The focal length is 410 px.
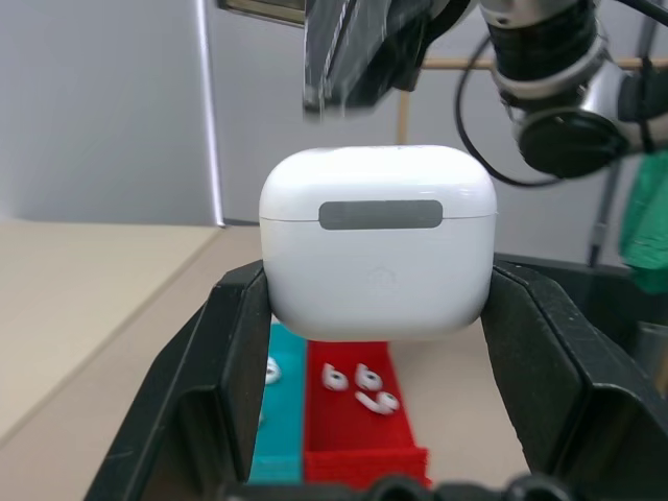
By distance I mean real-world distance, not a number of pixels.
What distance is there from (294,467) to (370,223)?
0.622ft

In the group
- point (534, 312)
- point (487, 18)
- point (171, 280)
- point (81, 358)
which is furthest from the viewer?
point (171, 280)

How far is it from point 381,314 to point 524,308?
0.092 feet

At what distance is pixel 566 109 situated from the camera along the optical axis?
0.268m

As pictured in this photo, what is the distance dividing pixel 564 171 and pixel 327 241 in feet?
0.934

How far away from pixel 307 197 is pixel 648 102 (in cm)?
28.3

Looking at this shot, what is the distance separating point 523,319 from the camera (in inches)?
3.04

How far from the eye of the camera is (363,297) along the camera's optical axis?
0.087 meters

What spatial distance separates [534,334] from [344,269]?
0.037m

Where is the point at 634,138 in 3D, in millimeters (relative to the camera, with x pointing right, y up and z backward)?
(200, 76, -270)

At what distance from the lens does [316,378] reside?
1.064 feet

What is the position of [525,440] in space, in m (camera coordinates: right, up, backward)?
(0.034, -0.034, -0.072)

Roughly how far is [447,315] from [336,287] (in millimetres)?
24

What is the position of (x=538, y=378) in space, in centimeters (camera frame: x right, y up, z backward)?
(3.4, -2.1, -6.9)

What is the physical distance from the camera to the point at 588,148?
281mm

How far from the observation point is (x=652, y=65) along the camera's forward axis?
0.266 metres

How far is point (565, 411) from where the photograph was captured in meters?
0.062

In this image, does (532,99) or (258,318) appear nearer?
(258,318)

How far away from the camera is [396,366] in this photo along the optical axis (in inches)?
13.53

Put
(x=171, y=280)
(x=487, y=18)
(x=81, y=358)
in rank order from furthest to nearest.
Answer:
(x=171, y=280)
(x=81, y=358)
(x=487, y=18)

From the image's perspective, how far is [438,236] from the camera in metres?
0.084

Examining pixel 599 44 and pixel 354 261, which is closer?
pixel 354 261
